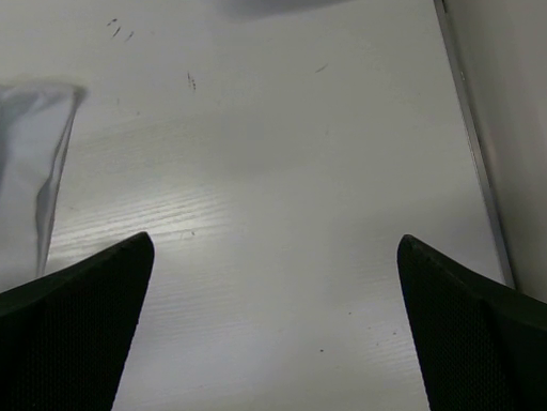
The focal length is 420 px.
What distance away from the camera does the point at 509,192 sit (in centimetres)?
36.8

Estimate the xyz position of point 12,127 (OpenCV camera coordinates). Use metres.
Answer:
(-0.247, -0.074, 0.400)

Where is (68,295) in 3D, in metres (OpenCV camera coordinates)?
(-0.045, 0.020, 0.096)

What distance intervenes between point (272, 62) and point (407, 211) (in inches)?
7.11

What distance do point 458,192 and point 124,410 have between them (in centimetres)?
35.6

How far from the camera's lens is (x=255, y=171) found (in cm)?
37.8

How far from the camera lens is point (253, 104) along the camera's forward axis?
37.9cm

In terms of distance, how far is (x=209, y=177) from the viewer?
1.253 ft

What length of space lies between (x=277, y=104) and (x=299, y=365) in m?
0.23

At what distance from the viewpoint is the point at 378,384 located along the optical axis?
365mm

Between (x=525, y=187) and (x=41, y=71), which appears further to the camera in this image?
(x=41, y=71)

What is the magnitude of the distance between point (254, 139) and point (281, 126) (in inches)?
1.05

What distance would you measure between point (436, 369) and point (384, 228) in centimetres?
26.4

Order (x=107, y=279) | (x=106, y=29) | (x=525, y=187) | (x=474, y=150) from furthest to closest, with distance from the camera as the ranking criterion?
(x=106, y=29) → (x=474, y=150) → (x=525, y=187) → (x=107, y=279)

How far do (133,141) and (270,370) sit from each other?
0.790 feet

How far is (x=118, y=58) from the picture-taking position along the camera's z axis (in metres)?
0.39

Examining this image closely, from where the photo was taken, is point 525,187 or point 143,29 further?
point 143,29

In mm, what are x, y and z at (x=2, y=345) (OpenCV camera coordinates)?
(-47, 24, 75)

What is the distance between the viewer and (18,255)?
39.7 centimetres

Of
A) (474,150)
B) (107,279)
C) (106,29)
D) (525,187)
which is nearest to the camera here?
(107,279)

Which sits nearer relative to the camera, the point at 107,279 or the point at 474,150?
the point at 107,279

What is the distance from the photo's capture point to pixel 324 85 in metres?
0.37

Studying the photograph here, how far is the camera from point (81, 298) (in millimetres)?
102
